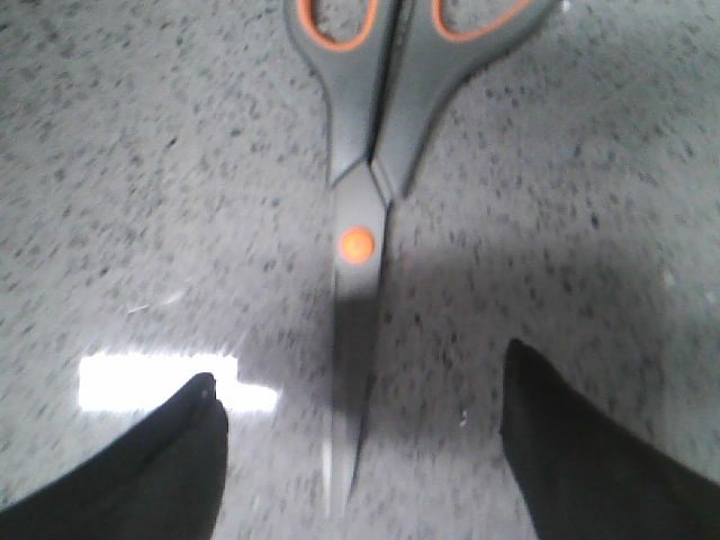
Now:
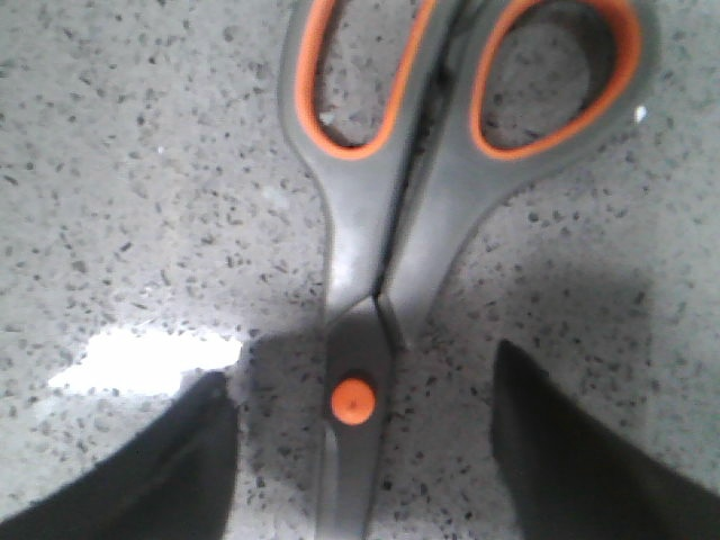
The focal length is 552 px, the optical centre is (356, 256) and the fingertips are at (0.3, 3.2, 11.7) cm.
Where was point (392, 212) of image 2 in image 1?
[377, 94]
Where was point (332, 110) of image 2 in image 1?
[326, 21]
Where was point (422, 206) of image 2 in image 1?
[400, 85]
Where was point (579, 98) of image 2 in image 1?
out of view
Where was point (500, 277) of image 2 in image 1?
[466, 143]
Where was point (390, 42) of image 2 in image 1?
out of view
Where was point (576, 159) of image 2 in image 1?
[518, 41]
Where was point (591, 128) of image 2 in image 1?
[525, 13]
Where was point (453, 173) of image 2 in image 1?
[422, 55]
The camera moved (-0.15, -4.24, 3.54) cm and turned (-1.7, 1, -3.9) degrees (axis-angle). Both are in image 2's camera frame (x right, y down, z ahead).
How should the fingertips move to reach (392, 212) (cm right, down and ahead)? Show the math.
Match in image 1: (377, 94)
Lens distortion: small
With the camera's turn undone = (377, 94) rotated by (1.7, -1, 3.9) degrees = (379, 78)
Parallax in y = 78 − 212 = -134 px
Pixels from centre = 78 − 256 = -178 px
Depth = (focal length × move down − pixels from centre × move ahead) ÷ parallax = (552 × (-4.24) − (-178) × 3.54) ÷ (-134) = (-2340.48 − (-630.12)) ÷ (-134) = -1710.36 ÷ (-134) = 12.8 cm
Right of the camera = (x − centre x) × depth ÷ focal length = (392 − 356) × 12.8 ÷ 552 = 0.8 cm
Down from the camera = (y − centre y) × depth ÷ focal length = (212 − 256) × 12.8 ÷ 552 = -1.0 cm
From the fingertips = (right, down, depth) − fingertips = (0.8, -1.0, 12.8) − (0.3, 3.2, 11.7) = (0.5, -4.2, 1.1) cm
Between the fingers? no
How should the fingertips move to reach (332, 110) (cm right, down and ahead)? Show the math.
Match in image 1: (326, 21)
Lens distortion: small
With the camera's turn undone = (326, 21) rotated by (1.7, -1, 3.9) degrees = (333, -1)
Parallax in y = -1 − 110 = -111 px
Pixels from centre = -1 − 256 = -257 px
Depth = (focal length × move down − pixels from centre × move ahead) ÷ parallax = (552 × (-4.24) − (-257) × 3.54) ÷ (-111) = (-2340.48 − (-909.78)) ÷ (-111) = -1430.7 ÷ (-111) = 12.9 cm
Right of the camera = (x − centre x) × depth ÷ focal length = (332 − 356) × 12.9 ÷ 552 = -0.6 cm
Down from the camera = (y − centre y) × depth ÷ focal length = (110 − 256) × 12.9 ÷ 552 = -3.4 cm
From the fingertips = (right, down, depth) − fingertips = (-0.6, -3.4, 12.9) − (0.3, 3.2, 11.7) = (-0.9, -6.6, 1.2) cm
Between the fingers? no
